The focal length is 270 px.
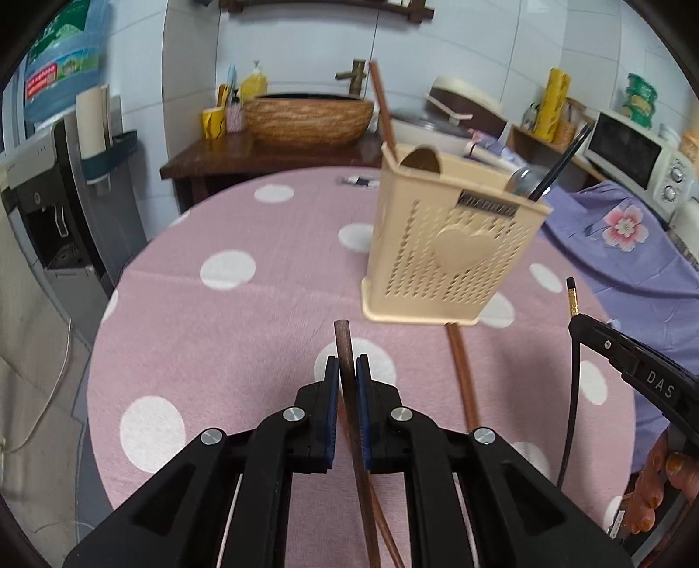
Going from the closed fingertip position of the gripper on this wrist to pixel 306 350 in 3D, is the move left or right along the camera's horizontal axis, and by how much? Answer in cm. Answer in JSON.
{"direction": "left", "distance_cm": 3.8}

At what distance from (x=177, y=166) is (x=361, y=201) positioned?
0.515 m

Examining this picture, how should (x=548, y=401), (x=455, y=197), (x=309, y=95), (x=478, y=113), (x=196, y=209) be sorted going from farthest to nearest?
1. (x=309, y=95)
2. (x=478, y=113)
3. (x=196, y=209)
4. (x=548, y=401)
5. (x=455, y=197)

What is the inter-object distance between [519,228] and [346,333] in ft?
0.546

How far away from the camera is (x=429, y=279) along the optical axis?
0.231 meters

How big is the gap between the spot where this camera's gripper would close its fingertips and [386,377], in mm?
107

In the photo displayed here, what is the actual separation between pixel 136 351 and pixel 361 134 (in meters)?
0.752

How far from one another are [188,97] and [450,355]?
0.969m

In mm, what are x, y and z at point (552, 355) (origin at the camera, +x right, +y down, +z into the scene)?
(253, 76, 257)

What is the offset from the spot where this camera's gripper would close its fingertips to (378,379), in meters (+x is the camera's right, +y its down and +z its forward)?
(0.026, 0.039, 0.093)

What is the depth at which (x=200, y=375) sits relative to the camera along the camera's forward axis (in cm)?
20.1

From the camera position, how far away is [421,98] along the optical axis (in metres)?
0.842

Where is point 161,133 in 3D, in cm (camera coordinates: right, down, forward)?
(-52.4, -44.7, 50.9)

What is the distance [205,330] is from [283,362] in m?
0.087

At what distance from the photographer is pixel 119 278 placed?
58.8 centimetres

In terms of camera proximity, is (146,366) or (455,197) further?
(146,366)

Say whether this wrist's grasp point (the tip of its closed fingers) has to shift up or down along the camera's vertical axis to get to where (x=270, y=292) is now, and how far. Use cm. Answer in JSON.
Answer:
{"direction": "up", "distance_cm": 3.6}

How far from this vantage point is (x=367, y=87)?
0.807m

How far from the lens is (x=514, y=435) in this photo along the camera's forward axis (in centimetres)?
18.9

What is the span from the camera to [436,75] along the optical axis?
76.3 cm

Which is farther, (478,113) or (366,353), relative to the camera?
(478,113)

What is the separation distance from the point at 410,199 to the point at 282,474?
0.169 meters

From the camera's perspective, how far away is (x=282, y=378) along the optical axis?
0.213 meters

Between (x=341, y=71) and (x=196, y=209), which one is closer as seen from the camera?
(x=196, y=209)

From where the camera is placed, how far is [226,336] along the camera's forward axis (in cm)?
23.3

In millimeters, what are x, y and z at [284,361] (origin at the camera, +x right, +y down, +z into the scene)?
(-56, 59, 224)

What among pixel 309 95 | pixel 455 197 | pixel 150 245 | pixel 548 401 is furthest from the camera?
pixel 309 95
